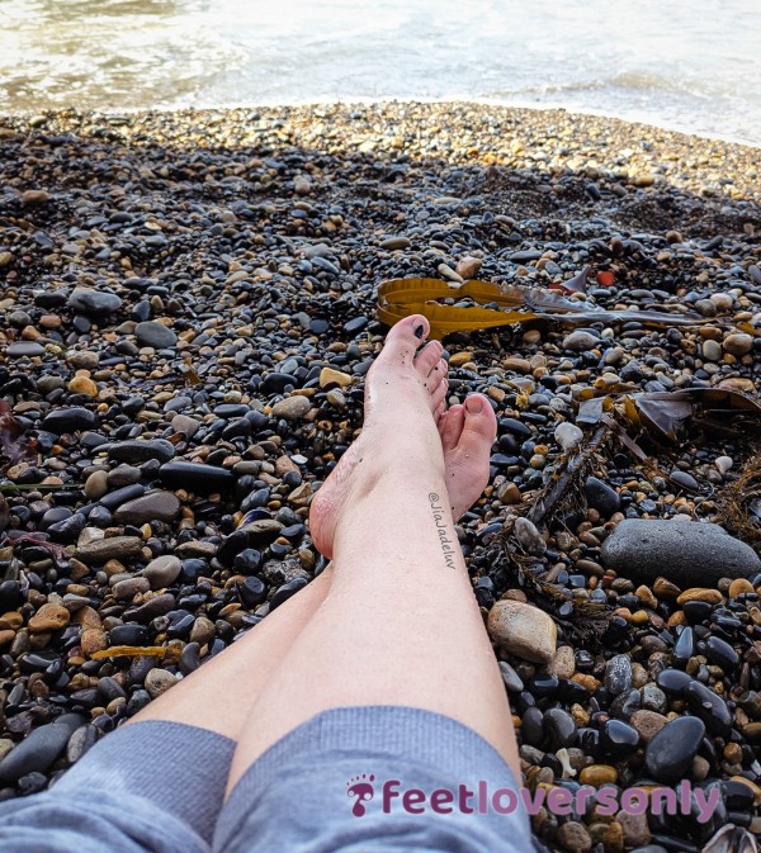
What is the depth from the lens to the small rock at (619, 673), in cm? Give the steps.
Opposite edges: (617, 655), (617, 696)
Physical size across the view ≈ 2.7 cm
Size in the image = 696 - 655 = 41 px
Focal length ≈ 780 px
Distance from the camera = focal length * physical size / size in the image = 780 * 2.7 / 41 = 51.4 cm
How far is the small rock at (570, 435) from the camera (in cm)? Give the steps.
Opposite edges: (559, 423), (576, 447)
Physical size across the view ≈ 2.7 cm
Size in the image = sqrt((576 - 559)^2 + (447 - 423)^2) = 29 px
Distance from the camera = focal length * physical size / size in the image = 780 * 2.7 / 29 = 72.6 cm
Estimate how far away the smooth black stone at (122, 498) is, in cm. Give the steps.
Opposite edges: (102, 505), (142, 484)
Physical size across the view ≈ 3.8 cm
Size in the image = sqrt((142 - 102)^2 + (505 - 484)^2) = 45 px
Distance from the camera = focal length * physical size / size in the image = 780 * 3.8 / 45 = 65.9 cm
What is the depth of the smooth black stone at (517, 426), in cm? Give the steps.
Opposite edges: (498, 421), (531, 433)
Physical size across the view ≈ 3.4 cm
Size in the image = sqrt((531 - 498)^2 + (433 - 421)^2) = 35 px
Distance from the camera = focal length * physical size / size in the image = 780 * 3.4 / 35 = 75.8 cm
